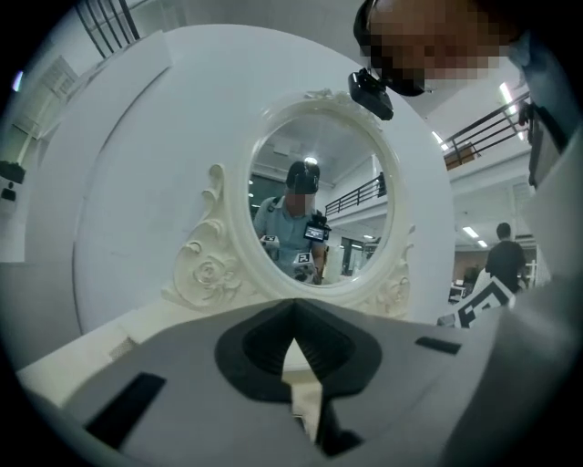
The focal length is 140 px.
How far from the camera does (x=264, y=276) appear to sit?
9.96 inches

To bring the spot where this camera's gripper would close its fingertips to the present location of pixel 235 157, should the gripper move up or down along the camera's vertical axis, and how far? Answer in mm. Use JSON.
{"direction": "up", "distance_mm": 213}

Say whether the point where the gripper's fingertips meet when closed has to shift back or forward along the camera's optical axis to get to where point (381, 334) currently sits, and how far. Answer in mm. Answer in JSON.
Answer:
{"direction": "back", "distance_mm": 62}

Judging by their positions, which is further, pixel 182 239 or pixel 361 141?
pixel 361 141

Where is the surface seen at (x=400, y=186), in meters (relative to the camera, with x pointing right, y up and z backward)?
(0.350, 0.147, -0.362)

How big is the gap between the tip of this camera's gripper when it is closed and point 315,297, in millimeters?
184

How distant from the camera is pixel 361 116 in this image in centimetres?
35.0

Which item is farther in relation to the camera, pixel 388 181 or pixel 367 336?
pixel 388 181

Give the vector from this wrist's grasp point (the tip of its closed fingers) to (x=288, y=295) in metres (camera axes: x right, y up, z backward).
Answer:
(-0.014, -0.073, -0.149)

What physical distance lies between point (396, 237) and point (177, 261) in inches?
21.28

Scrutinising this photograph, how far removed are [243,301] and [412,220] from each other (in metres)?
0.559

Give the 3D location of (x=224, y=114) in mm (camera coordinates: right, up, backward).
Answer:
(-202, 357, -316)

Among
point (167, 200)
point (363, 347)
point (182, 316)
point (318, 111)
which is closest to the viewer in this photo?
point (363, 347)

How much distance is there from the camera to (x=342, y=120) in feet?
1.237

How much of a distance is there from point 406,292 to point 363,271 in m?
0.185

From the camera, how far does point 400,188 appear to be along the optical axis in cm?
36.2

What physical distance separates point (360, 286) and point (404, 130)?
0.715 meters

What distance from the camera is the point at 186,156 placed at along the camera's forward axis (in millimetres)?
292

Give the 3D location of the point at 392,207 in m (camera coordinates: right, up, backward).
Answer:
(0.320, 0.079, -0.376)

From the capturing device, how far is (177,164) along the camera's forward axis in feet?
0.939

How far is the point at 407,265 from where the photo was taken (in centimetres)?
33.6

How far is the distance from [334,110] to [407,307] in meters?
0.707

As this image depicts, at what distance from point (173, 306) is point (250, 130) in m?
0.419

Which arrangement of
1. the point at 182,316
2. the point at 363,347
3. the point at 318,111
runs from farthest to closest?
the point at 318,111, the point at 182,316, the point at 363,347

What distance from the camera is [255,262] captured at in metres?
0.251

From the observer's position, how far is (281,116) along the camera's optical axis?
30.0 centimetres
